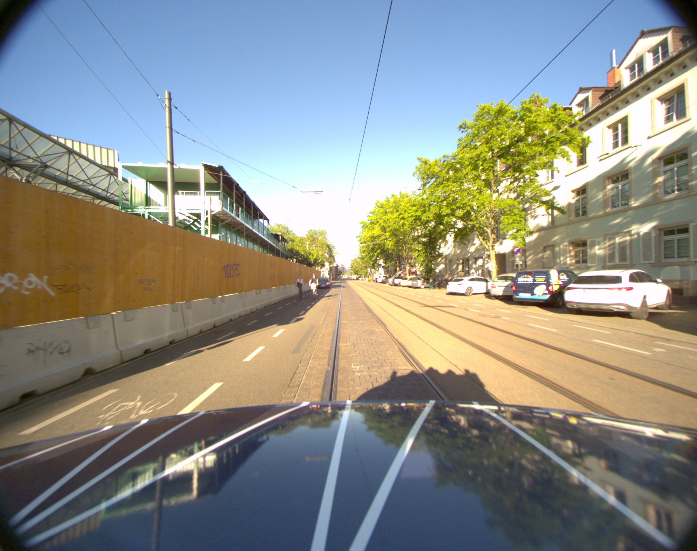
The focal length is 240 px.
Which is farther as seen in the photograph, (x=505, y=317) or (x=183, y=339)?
(x=505, y=317)

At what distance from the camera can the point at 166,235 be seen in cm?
615

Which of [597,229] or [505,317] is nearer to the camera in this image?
[505,317]

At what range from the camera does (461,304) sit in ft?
51.4

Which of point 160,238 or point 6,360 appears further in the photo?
point 160,238

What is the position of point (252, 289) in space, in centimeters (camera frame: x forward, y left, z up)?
(1196, 475, -53)

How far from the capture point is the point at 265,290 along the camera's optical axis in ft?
45.6

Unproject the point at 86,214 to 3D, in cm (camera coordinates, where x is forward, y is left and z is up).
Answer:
(427, 460, 110)

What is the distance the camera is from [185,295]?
698cm

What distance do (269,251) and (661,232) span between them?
30761mm

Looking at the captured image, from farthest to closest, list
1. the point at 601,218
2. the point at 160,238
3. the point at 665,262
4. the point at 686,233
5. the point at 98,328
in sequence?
the point at 601,218
the point at 665,262
the point at 686,233
the point at 160,238
the point at 98,328

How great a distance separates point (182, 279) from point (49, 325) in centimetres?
315

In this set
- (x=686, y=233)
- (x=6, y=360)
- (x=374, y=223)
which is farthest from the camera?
(x=374, y=223)

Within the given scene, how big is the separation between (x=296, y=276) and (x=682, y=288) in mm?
22841

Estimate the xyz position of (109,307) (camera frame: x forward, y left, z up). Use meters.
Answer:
(4.70, 4.62, -0.57)

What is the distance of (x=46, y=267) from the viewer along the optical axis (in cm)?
371

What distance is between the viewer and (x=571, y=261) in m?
15.8

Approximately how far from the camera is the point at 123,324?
4.96 m

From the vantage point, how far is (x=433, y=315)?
34.9 feet

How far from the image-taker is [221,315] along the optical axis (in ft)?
29.2

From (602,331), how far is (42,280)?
13.4m

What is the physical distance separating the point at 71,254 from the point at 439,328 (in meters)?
8.76

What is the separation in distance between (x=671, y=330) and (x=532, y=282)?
14.7ft
